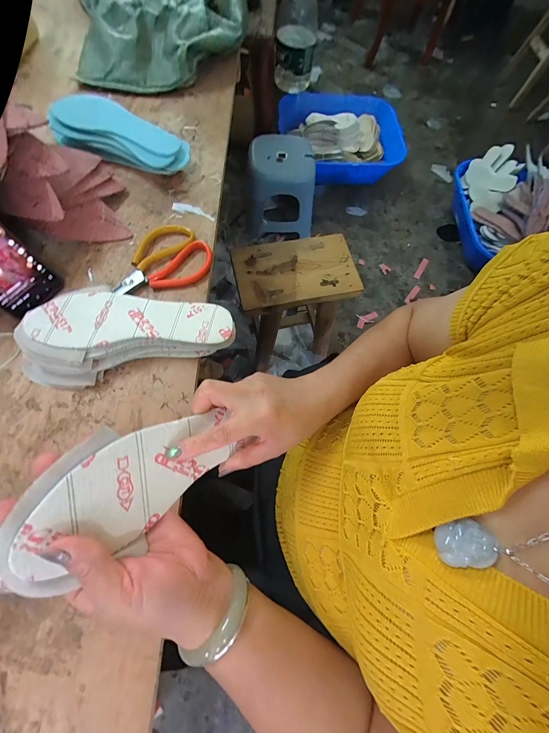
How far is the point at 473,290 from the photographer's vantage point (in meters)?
0.24

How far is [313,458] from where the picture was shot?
12.61 inches

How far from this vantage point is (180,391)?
1.155 ft

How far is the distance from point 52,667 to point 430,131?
2.45 metres

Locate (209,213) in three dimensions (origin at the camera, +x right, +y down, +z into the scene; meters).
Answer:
(-0.106, -0.246, 0.459)

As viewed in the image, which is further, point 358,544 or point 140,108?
point 140,108

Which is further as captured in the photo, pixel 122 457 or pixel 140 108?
pixel 140 108

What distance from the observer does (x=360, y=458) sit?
0.25 metres

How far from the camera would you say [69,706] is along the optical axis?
250 millimetres

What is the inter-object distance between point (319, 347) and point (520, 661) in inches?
35.24

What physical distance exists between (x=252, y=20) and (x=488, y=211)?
1.28 m

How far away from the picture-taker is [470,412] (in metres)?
0.19

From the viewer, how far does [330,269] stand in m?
0.76

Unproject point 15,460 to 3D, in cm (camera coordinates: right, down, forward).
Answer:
(-28.8, 10.6, 31.4)

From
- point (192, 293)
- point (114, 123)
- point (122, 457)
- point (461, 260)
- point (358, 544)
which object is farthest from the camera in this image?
point (461, 260)

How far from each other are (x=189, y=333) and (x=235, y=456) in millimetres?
160

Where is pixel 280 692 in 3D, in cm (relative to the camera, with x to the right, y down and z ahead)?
(0.5, 26.3, 22.7)

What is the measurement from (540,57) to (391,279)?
1.76 meters

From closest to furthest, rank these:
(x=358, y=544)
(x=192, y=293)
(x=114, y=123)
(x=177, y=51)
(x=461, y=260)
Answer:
(x=358, y=544) → (x=192, y=293) → (x=114, y=123) → (x=177, y=51) → (x=461, y=260)

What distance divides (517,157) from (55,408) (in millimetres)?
2035

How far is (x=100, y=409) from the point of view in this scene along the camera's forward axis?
1.113ft

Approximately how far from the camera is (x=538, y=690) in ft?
0.43

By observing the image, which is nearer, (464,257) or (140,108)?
(140,108)
